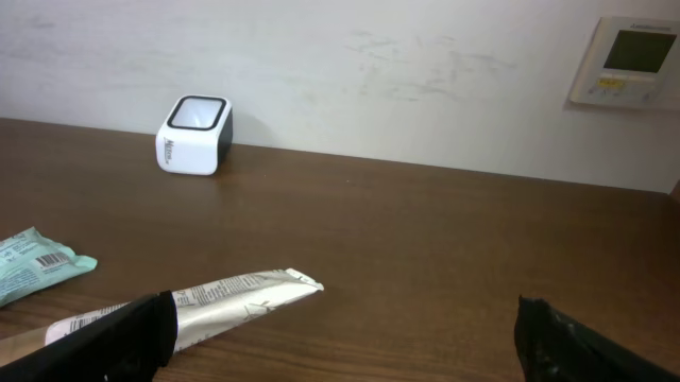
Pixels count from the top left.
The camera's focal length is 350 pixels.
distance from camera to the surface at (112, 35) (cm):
57.1
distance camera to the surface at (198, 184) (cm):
50.1
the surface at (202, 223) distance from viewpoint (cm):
41.8
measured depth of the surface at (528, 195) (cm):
56.2
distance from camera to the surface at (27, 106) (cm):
64.4
